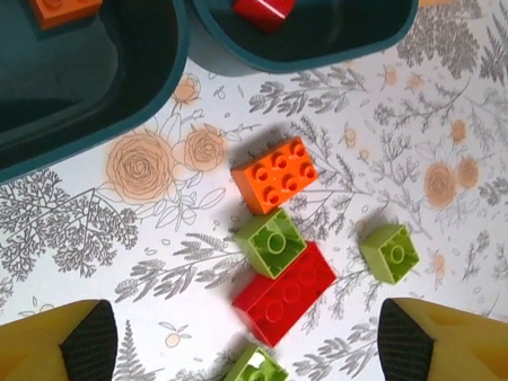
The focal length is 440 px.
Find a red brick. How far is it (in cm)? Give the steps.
Pixel: (285, 291)
Endpoints: (249, 327), (320, 251)
Size in pixels = √((320 − 249)² + (327 − 251)²) = 104 px
Real size ≈ 6.6 cm
Distance = focal length × real size ÷ size in pixels = 440 × 6.6 ÷ 104 = 27.9 cm
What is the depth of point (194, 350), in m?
0.265
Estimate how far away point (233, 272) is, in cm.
28.0
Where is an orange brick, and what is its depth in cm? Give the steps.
Pixel: (274, 173)
Endpoints: (242, 196), (309, 158)
Size in pixels = √((309 − 242)² + (196 − 158)²) = 77 px
Real size ≈ 5.1 cm
Distance = focal length × real size ÷ size in pixels = 440 × 5.1 ÷ 77 = 29.1 cm
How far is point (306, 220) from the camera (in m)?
0.309
